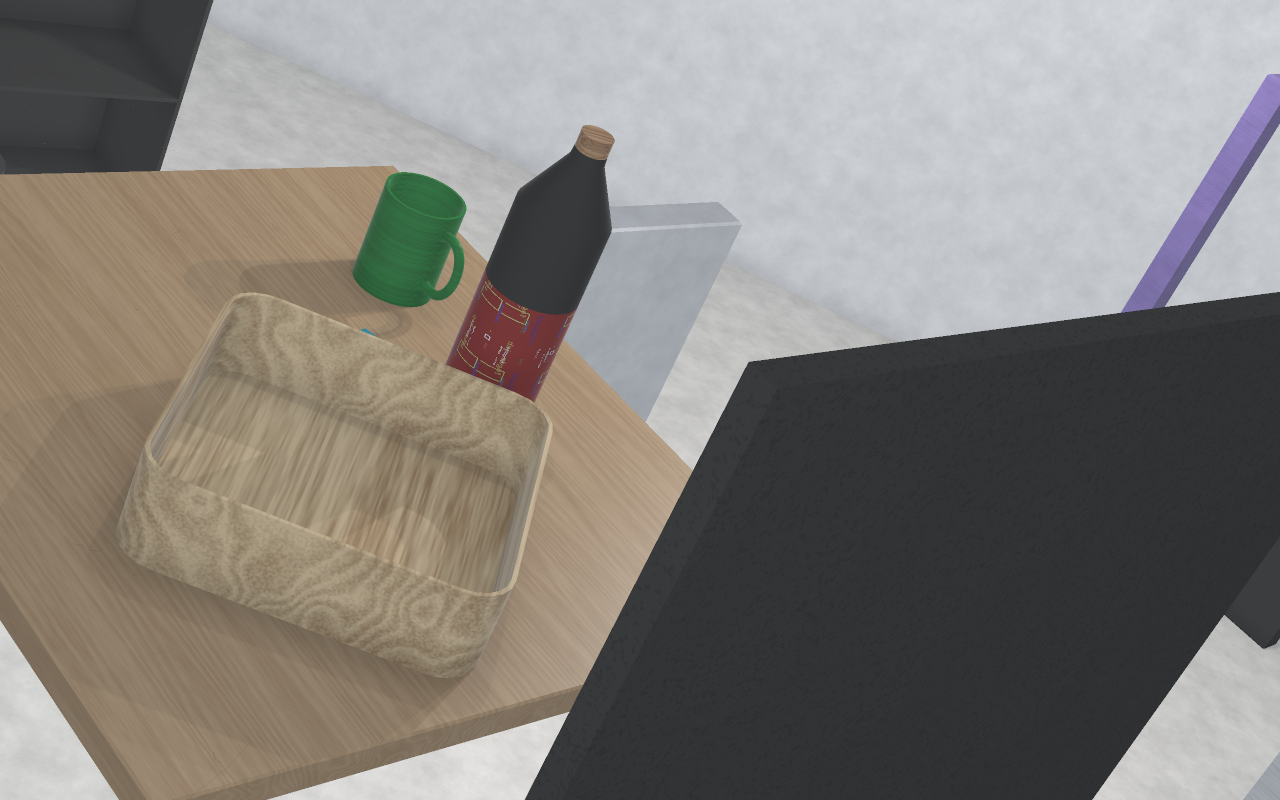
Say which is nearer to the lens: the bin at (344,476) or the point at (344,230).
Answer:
the bin at (344,476)
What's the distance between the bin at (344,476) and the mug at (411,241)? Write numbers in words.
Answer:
thirty-two centimetres
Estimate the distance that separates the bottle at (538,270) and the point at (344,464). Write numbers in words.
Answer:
twenty-three centimetres
